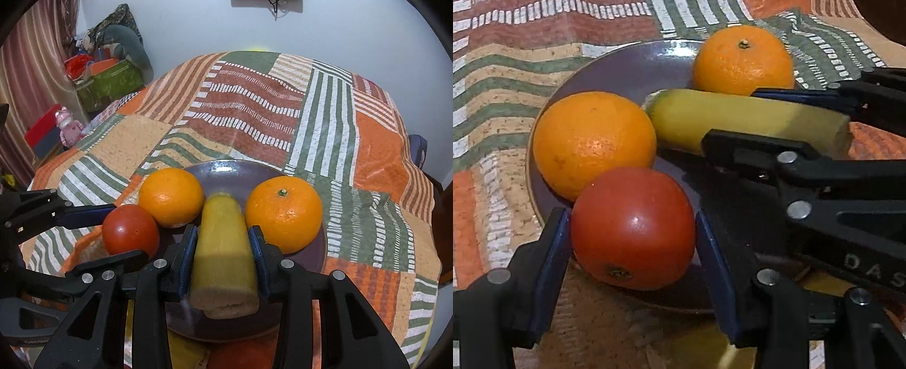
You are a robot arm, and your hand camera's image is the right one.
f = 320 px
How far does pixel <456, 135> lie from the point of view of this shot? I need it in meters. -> 0.176 m
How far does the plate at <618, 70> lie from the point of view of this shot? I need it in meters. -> 0.215 m
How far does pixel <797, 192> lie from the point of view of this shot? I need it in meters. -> 0.100 m
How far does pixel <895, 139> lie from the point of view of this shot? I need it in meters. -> 0.226 m
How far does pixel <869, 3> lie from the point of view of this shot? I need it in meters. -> 1.522 m
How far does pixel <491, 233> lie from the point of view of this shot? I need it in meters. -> 0.149 m
